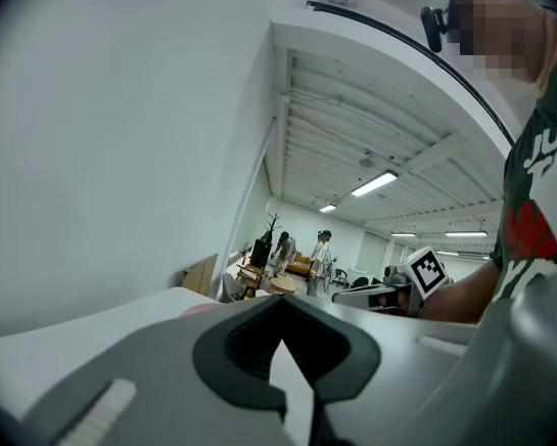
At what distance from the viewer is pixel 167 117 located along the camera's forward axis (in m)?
0.397

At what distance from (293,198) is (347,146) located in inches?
107.60

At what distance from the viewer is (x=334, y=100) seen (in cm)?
133.7

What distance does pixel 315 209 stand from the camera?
456.8 centimetres

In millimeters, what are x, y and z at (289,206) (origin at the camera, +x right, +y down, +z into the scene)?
(341, -517, 4663)

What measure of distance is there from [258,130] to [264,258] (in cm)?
264.6

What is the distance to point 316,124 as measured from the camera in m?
1.847

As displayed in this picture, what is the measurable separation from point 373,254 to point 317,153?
4.039 meters

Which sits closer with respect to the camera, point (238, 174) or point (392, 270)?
point (392, 270)

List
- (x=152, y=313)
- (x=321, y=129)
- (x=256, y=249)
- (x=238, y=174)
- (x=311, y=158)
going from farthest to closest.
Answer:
(x=256, y=249) > (x=311, y=158) > (x=321, y=129) > (x=238, y=174) > (x=152, y=313)

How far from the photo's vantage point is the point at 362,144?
188.8cm

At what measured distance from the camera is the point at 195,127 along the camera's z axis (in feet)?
1.847

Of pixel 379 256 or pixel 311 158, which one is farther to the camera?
pixel 379 256

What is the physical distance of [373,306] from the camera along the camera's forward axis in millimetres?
200

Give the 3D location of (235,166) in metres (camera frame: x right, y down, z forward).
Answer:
(-0.348, -0.459, 1.182)

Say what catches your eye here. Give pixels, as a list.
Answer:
- pink plate [200, 308]

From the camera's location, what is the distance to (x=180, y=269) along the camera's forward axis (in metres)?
0.797

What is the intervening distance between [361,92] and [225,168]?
1498mm
